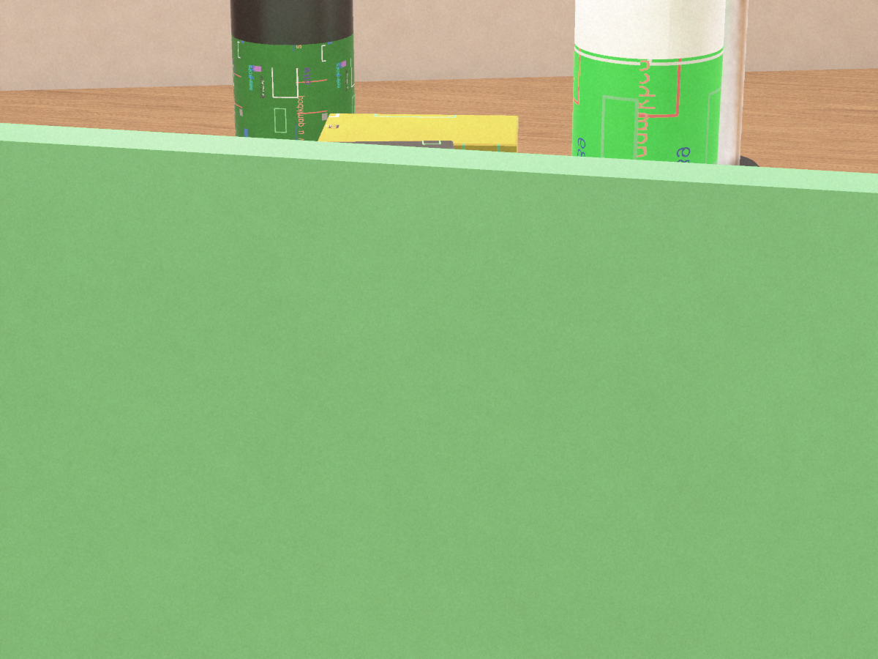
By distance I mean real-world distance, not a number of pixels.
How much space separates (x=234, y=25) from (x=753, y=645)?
0.69 metres

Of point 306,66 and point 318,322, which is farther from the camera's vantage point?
point 306,66

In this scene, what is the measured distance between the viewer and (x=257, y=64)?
116.2 cm

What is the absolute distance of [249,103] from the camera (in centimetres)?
117.5

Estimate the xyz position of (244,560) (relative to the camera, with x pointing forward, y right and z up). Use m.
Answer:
(0.610, -0.062, -0.074)

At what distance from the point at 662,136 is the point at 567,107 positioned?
3247 millimetres

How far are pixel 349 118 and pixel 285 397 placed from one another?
0.40 metres

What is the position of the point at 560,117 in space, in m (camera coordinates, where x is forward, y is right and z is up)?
(4.238, 0.271, 0.471)

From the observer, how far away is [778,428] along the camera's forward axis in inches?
21.83

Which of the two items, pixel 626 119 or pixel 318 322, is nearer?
pixel 318 322

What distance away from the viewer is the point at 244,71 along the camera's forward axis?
117.0 cm

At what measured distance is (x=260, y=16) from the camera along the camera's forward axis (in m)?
1.15

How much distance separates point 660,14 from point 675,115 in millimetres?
60

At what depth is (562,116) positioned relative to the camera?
424.5 cm

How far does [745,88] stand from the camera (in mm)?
4499

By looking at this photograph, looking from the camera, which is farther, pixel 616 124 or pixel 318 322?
pixel 616 124

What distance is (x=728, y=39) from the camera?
127.6 cm

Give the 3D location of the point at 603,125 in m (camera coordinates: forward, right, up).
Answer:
(1.115, 0.097, 0.119)

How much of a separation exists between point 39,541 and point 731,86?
0.78 meters

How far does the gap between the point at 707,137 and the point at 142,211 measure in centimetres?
60.5

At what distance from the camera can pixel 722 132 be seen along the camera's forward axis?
129.8 centimetres
